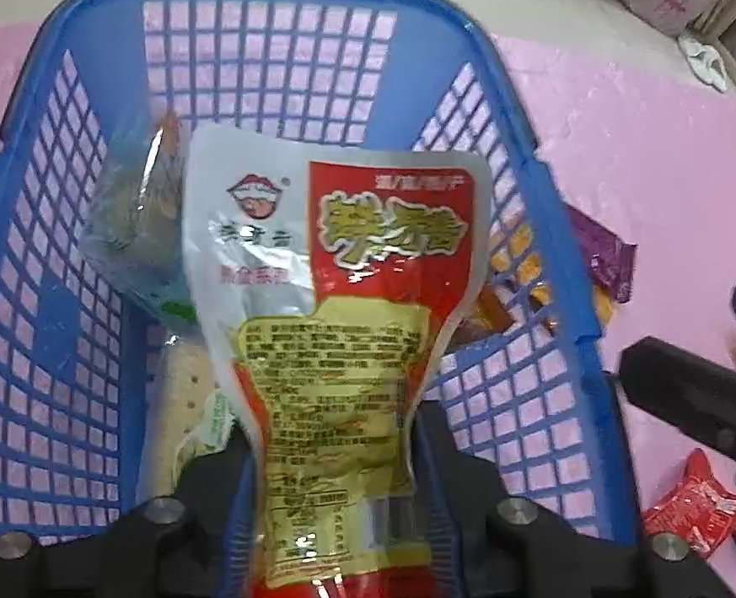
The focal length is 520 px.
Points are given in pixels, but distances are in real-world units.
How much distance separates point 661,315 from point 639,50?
54.93 inches

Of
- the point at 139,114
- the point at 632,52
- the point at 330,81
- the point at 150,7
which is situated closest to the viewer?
the point at 150,7

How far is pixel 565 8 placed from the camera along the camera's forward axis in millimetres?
1256

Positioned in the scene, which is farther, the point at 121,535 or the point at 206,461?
the point at 206,461

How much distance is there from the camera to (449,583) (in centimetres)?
7.1

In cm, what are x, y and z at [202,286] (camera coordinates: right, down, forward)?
(-3.5, -0.3, 10.8)

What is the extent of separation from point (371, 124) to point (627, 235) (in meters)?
0.203

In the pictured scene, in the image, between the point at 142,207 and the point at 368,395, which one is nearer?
the point at 368,395

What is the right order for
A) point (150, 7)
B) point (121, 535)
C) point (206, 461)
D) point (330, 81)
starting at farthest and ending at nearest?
1. point (330, 81)
2. point (150, 7)
3. point (206, 461)
4. point (121, 535)

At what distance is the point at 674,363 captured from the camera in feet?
0.335

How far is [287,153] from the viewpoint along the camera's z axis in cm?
12.3

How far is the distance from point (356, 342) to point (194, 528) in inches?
2.25

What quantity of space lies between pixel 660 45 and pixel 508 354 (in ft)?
5.644

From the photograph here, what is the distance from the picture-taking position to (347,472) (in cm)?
10.9

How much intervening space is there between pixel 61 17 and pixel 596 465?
0.222 m

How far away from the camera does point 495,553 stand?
7.3cm

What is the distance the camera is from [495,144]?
0.173 metres

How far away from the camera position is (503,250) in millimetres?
168

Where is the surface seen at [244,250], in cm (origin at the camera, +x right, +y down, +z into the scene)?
(-2.7, -1.1, 11.4)

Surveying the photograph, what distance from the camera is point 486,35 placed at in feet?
0.599

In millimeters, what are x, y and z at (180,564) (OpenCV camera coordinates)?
(-28, 41, 68)

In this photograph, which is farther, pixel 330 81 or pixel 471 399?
pixel 330 81

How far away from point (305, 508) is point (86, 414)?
112mm
